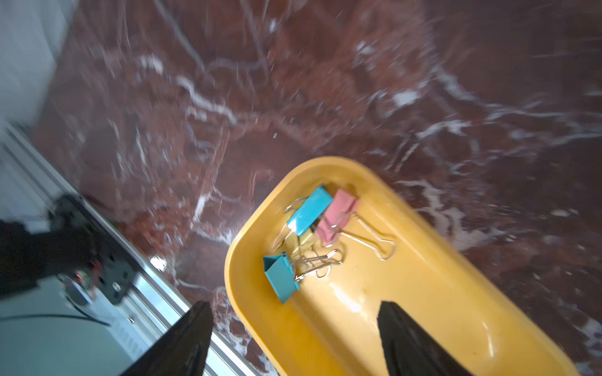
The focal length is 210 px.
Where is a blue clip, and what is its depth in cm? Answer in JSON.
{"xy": [318, 201], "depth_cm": 21.1}
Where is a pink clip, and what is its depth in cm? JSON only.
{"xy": [343, 205], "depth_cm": 20.1}
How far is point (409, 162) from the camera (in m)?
0.211
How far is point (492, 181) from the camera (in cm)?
19.1
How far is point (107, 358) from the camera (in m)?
0.329
